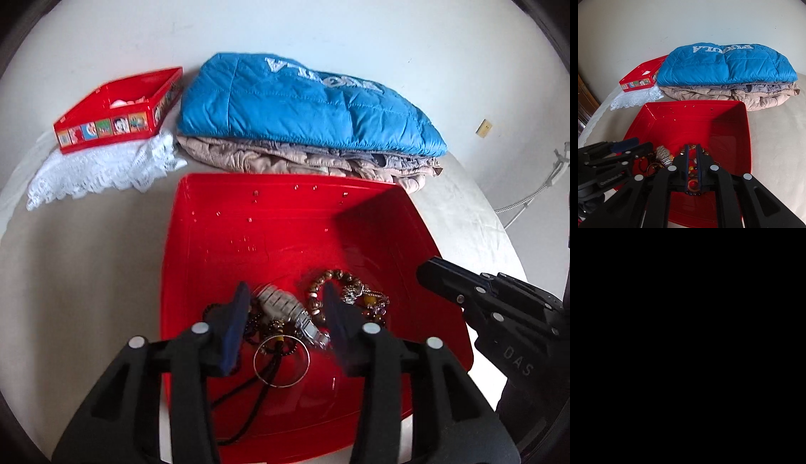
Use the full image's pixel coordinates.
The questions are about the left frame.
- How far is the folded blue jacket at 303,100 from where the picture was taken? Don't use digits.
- twenty-six centimetres
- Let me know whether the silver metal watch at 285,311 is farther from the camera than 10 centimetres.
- yes
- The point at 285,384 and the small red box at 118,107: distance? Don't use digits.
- forty-two centimetres
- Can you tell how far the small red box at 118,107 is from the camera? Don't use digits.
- twenty-two centimetres
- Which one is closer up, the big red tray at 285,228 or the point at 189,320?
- the point at 189,320
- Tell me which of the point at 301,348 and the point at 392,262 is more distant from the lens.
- the point at 392,262
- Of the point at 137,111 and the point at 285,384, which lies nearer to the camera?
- the point at 285,384
